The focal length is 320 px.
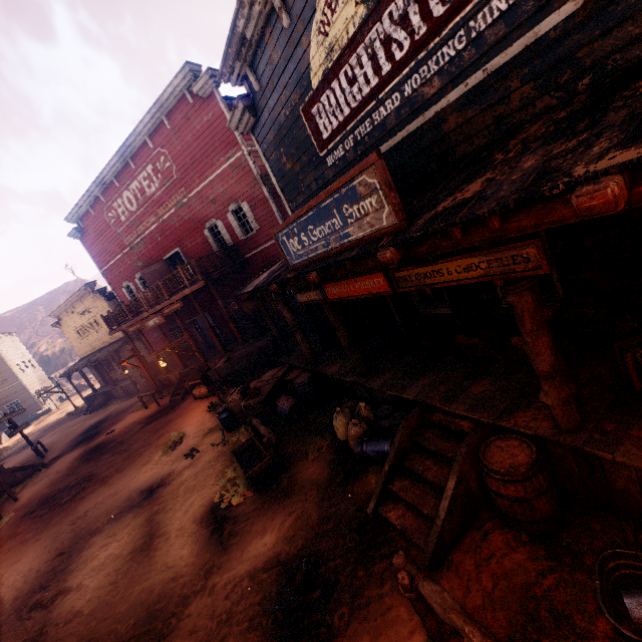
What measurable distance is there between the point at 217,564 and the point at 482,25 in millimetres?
8826

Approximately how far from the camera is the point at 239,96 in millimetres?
8016

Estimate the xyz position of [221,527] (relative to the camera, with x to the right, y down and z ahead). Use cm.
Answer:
(-201, 415, 646)

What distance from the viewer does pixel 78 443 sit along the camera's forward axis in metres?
18.5

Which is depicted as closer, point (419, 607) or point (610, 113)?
point (610, 113)

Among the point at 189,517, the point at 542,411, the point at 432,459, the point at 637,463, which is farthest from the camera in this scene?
the point at 189,517

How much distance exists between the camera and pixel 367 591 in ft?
13.4

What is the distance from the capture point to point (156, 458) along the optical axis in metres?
11.2

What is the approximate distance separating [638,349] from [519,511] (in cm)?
217

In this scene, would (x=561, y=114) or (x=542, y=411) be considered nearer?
(x=561, y=114)

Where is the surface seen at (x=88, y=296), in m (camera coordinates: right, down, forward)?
(-18.22, -1.93, 25.19)

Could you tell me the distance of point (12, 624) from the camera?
6699 millimetres

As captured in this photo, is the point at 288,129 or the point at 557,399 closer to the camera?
the point at 557,399

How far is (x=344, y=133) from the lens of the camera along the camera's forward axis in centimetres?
640

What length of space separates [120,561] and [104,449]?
32.7 feet

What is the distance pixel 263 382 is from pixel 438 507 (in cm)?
722

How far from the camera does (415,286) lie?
162 inches

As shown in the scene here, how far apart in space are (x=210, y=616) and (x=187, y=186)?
17.0 metres

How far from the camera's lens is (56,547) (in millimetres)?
8773

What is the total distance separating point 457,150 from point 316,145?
352 cm

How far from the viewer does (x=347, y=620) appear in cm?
389

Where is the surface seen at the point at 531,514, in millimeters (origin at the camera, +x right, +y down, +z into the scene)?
(2335, 2145, 3566)

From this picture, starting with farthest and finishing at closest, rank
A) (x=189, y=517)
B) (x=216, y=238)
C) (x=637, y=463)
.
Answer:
(x=216, y=238) → (x=189, y=517) → (x=637, y=463)
